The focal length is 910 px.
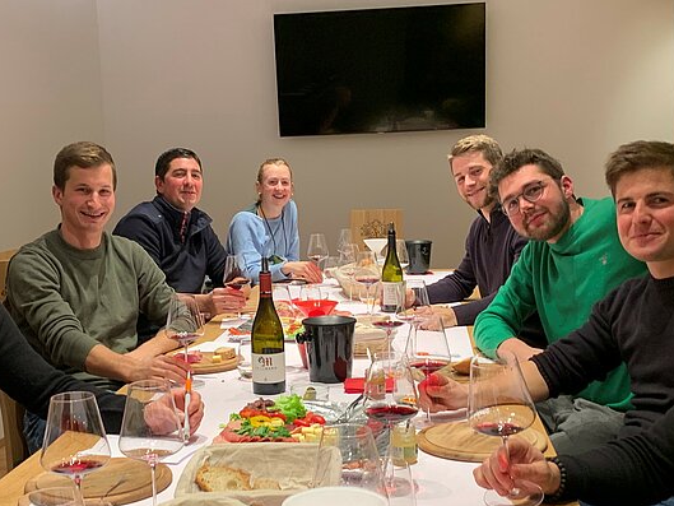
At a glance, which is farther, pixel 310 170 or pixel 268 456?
pixel 310 170

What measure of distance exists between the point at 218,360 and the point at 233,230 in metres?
2.51

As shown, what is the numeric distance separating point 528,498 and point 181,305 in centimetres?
134

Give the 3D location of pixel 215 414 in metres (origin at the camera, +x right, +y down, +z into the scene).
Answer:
(-0.27, 0.36, 1.97)

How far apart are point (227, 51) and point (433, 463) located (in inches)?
215

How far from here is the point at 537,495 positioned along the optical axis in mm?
1441

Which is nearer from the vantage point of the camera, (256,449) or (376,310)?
(256,449)

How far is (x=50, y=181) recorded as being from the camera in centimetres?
575

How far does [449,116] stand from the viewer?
6.62 meters

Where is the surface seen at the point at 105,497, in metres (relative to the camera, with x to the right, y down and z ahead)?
(-0.38, 0.40, 1.45)

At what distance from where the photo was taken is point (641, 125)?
6.59 metres

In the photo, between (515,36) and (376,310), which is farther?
(515,36)

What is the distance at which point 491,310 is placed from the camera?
3.03 m

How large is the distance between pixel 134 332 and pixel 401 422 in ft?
6.28

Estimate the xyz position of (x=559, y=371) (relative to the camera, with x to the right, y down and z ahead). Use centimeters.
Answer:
(59, 31, 239)

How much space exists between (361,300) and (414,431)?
1825 millimetres

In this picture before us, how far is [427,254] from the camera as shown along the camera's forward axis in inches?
191

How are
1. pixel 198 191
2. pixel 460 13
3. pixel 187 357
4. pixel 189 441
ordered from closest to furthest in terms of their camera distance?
1. pixel 189 441
2. pixel 187 357
3. pixel 198 191
4. pixel 460 13

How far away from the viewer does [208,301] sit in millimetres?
3525

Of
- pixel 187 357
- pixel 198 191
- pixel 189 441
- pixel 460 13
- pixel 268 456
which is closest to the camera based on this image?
pixel 268 456

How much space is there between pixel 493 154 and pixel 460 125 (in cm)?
233

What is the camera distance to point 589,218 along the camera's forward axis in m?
2.85

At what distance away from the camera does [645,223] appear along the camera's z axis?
2.19m
